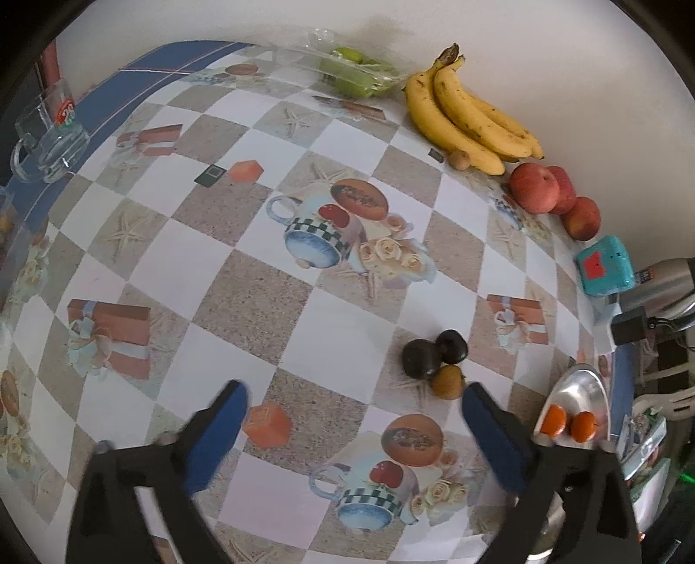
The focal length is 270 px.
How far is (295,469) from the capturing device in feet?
0.480

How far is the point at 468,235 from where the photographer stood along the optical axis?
0.793 feet

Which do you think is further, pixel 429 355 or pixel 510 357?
pixel 510 357

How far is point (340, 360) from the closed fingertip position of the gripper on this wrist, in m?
0.047

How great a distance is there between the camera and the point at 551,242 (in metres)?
0.295

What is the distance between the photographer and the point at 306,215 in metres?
0.199

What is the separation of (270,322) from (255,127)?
19.9 cm

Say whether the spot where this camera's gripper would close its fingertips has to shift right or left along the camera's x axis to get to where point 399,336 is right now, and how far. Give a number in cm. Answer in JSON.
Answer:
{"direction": "right", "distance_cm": 3.5}

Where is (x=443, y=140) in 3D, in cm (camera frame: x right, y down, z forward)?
(10.8, -19.7, 26.0)

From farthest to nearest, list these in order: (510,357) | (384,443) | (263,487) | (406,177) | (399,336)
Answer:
(406,177) > (510,357) > (399,336) > (384,443) > (263,487)

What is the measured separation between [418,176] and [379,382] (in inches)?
7.98

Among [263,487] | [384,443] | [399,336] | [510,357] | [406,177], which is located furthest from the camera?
[406,177]

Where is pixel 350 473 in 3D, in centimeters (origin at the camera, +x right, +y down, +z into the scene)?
(-0.1, 11.3, 15.5)

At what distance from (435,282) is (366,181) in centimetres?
10.9

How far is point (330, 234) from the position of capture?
7.88 inches

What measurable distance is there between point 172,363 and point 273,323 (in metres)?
0.075

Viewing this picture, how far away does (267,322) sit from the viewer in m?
0.170

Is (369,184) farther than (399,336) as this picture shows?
Yes

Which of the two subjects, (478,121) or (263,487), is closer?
(263,487)

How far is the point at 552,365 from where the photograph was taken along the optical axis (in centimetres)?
23.4

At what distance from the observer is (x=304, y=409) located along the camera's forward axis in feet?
0.527

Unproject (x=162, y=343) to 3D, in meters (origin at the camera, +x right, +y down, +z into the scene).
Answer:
(-0.127, 0.025, 0.145)

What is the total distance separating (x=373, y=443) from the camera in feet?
0.543

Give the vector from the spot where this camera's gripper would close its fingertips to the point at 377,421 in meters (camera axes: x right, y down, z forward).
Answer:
(0.018, 0.045, 0.040)

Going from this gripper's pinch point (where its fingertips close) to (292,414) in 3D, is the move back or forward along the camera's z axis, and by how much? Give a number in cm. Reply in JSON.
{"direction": "forward", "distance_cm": 2.7}

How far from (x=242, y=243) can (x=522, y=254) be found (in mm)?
291

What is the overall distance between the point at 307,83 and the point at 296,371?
0.351 metres
